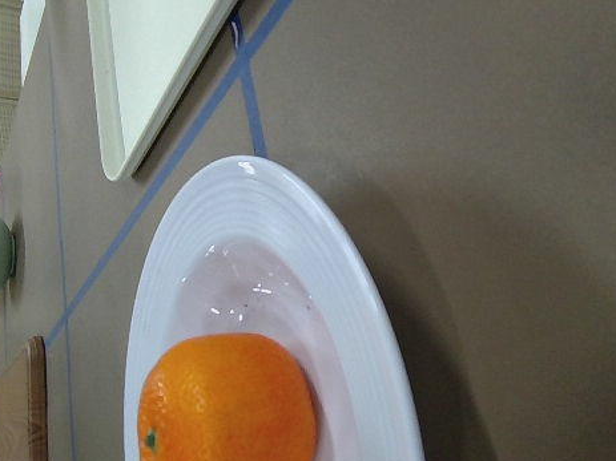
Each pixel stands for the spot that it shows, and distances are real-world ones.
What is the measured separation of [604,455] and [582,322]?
3.0cm

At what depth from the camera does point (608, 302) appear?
141mm

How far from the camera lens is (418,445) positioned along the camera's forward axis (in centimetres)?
13.7

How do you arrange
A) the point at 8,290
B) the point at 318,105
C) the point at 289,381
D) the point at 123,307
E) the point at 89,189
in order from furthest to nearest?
1. the point at 8,290
2. the point at 89,189
3. the point at 123,307
4. the point at 318,105
5. the point at 289,381

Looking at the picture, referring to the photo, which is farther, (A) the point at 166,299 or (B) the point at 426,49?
(A) the point at 166,299

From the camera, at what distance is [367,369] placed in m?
0.156

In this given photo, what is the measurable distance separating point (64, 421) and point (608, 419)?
565mm

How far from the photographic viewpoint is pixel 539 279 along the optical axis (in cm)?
15.6

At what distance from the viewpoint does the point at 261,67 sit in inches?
11.23

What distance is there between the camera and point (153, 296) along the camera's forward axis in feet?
0.974

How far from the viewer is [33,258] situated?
756mm

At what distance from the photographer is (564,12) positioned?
155 mm

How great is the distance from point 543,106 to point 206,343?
13.8 centimetres

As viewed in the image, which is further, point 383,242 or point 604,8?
point 383,242

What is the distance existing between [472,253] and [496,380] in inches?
1.41

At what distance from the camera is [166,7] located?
15.20 inches

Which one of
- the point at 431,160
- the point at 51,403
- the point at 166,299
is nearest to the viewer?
the point at 431,160

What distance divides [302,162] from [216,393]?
100 mm

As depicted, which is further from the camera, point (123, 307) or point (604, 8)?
point (123, 307)

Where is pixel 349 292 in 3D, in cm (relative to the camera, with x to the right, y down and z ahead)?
(1.1, 1.7, 16.4)

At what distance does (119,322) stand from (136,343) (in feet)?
0.505

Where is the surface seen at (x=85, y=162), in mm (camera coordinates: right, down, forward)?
(-201, -61, 557)

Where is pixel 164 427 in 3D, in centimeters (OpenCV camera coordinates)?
(-4.9, 6.7, 20.7)
